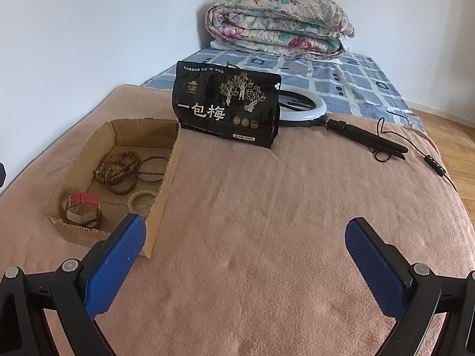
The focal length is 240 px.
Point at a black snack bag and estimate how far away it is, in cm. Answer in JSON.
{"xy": [227, 102], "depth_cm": 48.9}
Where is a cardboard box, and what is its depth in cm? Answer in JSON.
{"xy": [148, 137], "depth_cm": 46.4}
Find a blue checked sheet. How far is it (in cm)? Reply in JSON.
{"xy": [353, 85], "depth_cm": 87.0}
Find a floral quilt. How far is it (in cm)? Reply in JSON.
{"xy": [277, 24], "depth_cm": 107.0}
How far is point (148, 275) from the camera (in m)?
0.26
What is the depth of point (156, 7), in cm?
77.3
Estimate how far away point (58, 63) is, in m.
0.45
